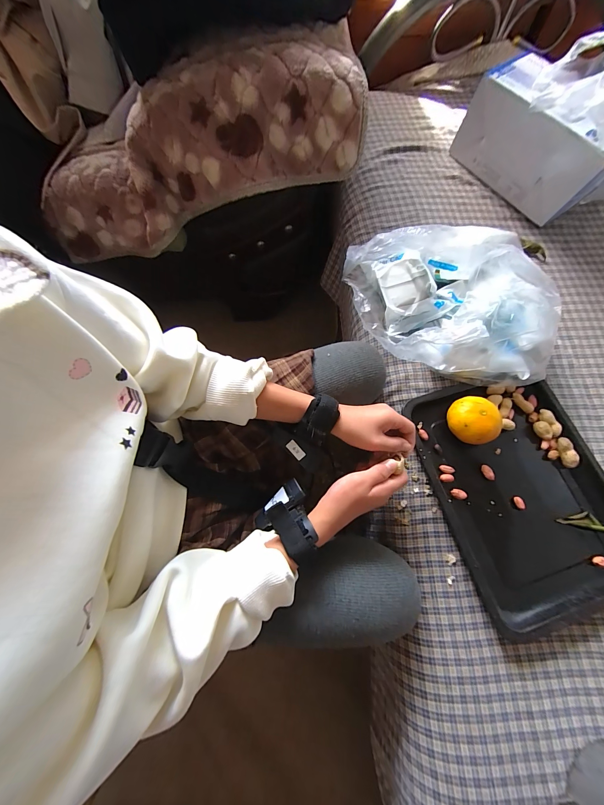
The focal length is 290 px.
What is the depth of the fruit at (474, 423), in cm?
39.5
